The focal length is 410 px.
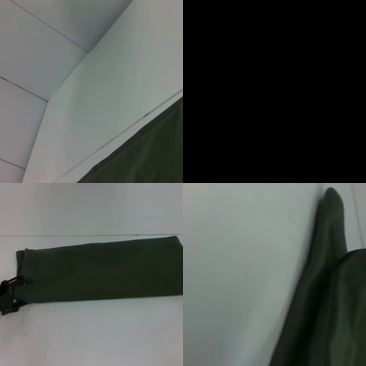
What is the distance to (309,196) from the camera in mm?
260

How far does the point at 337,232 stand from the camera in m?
0.28

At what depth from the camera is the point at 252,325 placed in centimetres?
18.4

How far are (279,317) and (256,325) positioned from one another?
2.7cm

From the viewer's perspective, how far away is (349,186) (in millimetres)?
349

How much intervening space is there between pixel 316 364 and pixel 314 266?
0.07m

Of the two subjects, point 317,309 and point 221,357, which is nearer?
point 221,357

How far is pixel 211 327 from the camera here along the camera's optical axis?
15.3cm

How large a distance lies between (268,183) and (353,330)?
0.10 meters

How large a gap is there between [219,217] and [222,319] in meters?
0.04

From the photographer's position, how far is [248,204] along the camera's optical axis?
18.5 centimetres

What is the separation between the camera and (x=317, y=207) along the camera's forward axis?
274mm

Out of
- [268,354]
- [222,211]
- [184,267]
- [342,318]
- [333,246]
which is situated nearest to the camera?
[184,267]

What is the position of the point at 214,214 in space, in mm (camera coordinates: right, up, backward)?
(-23, 23, -159)

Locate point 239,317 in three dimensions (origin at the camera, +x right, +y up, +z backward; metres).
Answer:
(-0.015, -0.018, -0.172)

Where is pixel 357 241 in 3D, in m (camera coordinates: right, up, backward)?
(0.073, 0.029, -0.373)

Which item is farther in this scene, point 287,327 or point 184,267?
point 287,327

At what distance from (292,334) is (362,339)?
6.0cm

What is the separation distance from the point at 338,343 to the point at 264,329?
0.159ft

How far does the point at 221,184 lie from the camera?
165 mm

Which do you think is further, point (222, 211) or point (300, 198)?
point (300, 198)

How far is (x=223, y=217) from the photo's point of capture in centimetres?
16.5

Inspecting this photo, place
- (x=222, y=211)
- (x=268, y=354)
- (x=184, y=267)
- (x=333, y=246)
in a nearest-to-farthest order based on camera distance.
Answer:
(x=184, y=267) → (x=222, y=211) → (x=268, y=354) → (x=333, y=246)
